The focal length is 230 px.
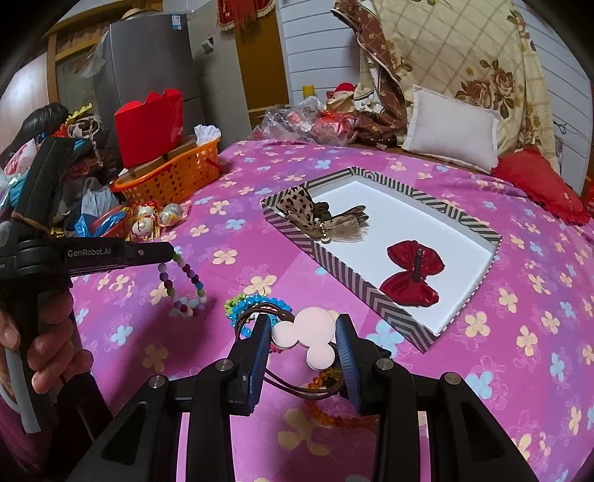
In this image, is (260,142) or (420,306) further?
(260,142)

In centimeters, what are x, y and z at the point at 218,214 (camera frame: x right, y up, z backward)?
(-16.2, 10.0, -43.4)

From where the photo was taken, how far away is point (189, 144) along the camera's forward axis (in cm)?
49.1

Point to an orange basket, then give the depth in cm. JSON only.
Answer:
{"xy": [175, 174], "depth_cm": 48.1}

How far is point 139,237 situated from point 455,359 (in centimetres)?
56.0

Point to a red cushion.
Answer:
[538,189]

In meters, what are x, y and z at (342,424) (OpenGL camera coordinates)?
(0.036, -0.132, -0.152)

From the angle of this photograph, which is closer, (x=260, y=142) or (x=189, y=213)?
(x=189, y=213)

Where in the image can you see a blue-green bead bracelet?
(241, 304)

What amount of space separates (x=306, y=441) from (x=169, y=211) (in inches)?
18.00

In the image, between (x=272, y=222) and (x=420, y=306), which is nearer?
(x=420, y=306)

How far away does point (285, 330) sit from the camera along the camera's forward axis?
123 millimetres

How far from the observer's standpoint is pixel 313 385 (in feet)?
0.561

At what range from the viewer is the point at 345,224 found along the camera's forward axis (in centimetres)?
31.7

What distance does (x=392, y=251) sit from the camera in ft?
0.934

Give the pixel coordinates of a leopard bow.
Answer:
(316, 211)

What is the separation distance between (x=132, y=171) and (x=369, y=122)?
85.5cm

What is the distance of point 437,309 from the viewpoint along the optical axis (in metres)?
0.218

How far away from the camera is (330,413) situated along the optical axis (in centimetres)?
16.2

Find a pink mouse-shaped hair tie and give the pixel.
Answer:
(308, 334)

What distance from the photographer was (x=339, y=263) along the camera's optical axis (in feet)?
0.797

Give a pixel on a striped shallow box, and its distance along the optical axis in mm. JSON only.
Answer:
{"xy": [334, 260], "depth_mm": 251}

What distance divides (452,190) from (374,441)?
1.629ft
